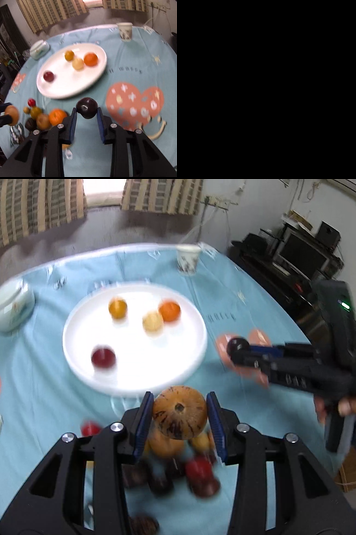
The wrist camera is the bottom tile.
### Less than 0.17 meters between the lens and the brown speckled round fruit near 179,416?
Yes

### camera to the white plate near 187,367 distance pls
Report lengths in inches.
Roughly 9.5 inches

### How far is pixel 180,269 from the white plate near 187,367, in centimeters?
Roughly 33.0 centimeters

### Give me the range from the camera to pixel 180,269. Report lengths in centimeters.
Roughly 43.7 centimeters

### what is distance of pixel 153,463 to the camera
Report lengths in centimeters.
Roughly 19.0 centimeters

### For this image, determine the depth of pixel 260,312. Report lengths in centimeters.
Roughly 40.1 centimeters

